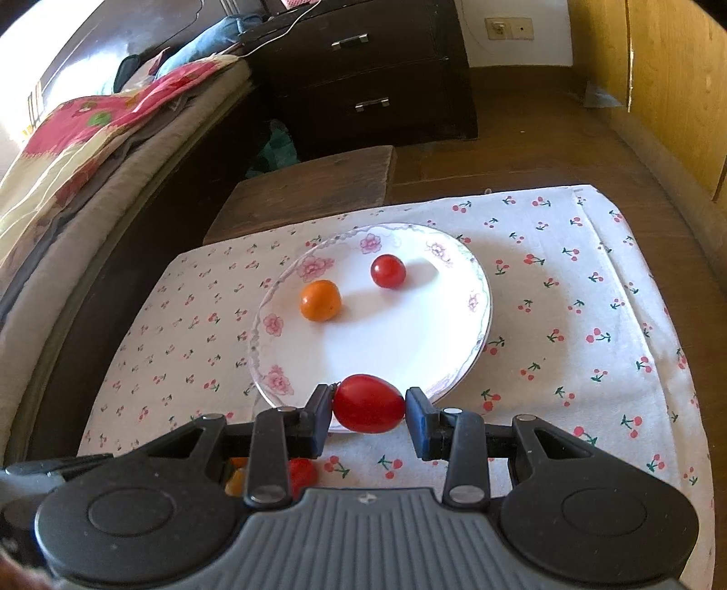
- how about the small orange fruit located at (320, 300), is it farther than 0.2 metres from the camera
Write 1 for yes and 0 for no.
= 1
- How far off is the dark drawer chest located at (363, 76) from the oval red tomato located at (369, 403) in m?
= 0.896
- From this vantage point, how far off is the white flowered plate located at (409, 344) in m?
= 0.249
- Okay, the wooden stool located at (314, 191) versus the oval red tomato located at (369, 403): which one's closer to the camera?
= oval red tomato
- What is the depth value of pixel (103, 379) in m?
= 0.359
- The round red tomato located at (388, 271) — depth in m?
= 0.270
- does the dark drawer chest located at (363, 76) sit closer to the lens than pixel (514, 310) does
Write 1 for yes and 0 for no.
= 0
